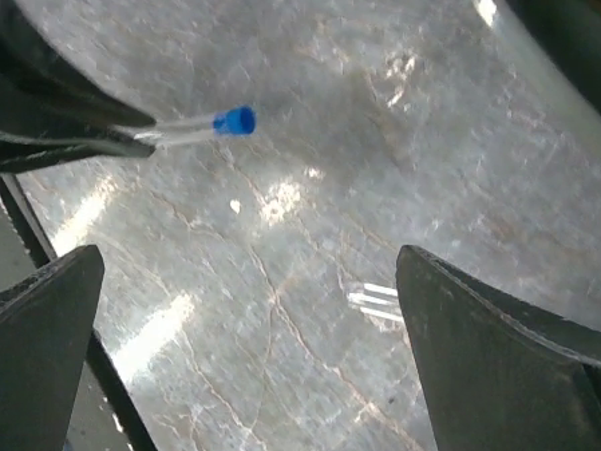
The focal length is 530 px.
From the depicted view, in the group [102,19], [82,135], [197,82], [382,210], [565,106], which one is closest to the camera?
[565,106]

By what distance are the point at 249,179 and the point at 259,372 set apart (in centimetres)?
10.9

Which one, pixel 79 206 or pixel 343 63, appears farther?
pixel 79 206

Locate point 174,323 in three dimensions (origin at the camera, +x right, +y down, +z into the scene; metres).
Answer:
(-0.079, 0.061, 0.327)

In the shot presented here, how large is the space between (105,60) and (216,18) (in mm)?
95

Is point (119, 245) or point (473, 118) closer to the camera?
point (473, 118)

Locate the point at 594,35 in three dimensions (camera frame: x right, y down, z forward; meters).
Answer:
(0.114, -0.074, 0.207)

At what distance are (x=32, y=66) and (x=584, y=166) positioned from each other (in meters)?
0.226

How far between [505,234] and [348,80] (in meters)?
0.104

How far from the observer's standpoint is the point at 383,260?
0.262 meters

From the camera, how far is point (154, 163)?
326 mm

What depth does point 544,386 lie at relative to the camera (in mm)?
81

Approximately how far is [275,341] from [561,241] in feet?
0.495

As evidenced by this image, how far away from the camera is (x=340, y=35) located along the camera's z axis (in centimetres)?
26.3

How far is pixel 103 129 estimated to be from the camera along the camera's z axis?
0.803ft

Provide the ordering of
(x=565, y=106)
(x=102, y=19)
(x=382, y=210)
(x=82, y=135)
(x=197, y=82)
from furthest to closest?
(x=102, y=19) → (x=197, y=82) → (x=382, y=210) → (x=82, y=135) → (x=565, y=106)

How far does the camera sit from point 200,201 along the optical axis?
311 millimetres

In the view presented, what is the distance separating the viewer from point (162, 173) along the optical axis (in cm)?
32.3

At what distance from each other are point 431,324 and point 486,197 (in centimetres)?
12.8

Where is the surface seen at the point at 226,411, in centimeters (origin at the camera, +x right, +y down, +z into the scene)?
(-4.4, 10.9, 31.2)

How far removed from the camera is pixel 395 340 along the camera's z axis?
0.862ft

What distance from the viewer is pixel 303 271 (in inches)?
11.12
